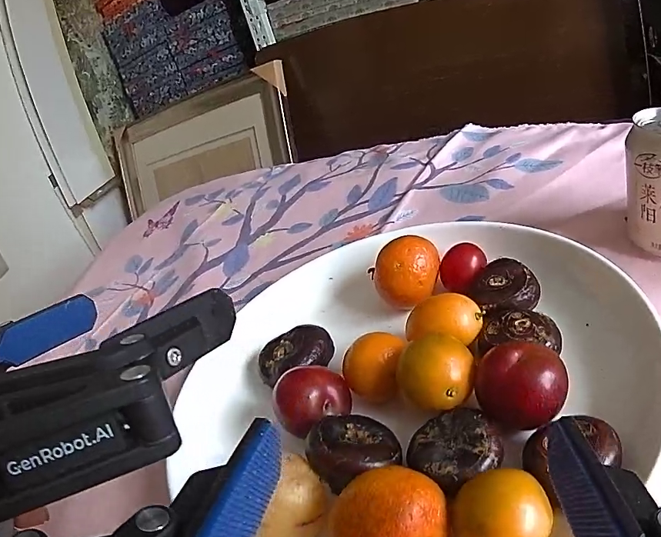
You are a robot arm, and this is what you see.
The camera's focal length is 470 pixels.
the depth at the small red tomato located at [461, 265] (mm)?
About 278 millimeters.
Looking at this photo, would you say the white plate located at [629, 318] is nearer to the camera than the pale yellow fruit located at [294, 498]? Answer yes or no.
No.
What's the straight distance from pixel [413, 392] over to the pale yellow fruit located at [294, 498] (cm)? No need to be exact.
About 7 centimeters.
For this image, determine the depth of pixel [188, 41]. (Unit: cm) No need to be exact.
About 131 centimeters.
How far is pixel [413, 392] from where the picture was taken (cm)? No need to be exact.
About 21 centimeters.
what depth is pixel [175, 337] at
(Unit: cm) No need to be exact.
About 13 centimeters.
